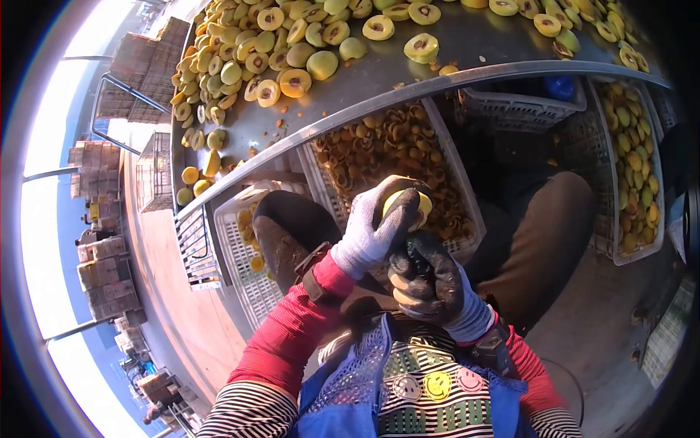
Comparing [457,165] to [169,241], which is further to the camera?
[169,241]

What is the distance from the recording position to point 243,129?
1.486ft

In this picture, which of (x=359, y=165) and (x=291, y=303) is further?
(x=359, y=165)

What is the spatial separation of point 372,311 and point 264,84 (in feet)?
1.638

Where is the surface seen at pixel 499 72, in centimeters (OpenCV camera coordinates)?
(19.6, -21.4, 21.4)

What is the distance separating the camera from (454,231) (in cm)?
59.6

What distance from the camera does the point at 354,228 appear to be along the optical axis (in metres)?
0.269

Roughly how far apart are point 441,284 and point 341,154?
1.523ft

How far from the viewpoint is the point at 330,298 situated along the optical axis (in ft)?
0.918

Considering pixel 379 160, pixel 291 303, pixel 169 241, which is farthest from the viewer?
pixel 169 241

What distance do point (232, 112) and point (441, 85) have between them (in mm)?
514

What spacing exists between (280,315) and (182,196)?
54.4cm

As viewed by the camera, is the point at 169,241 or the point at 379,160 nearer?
the point at 379,160

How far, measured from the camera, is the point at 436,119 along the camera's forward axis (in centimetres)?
42.3

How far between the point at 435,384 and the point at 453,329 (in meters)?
0.081

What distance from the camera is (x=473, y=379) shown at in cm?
17.5

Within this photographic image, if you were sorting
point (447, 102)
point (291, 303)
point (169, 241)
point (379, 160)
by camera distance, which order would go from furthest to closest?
point (169, 241) → point (447, 102) → point (379, 160) → point (291, 303)

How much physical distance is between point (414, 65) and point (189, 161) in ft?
2.395

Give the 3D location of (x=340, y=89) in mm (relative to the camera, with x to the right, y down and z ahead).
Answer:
(-36, -250, 357)

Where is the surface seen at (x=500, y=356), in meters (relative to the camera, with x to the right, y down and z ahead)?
(0.158, 0.148, 0.184)

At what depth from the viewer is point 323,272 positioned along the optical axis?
276 mm

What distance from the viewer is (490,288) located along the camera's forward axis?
0.286 m

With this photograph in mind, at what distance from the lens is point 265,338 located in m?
0.264
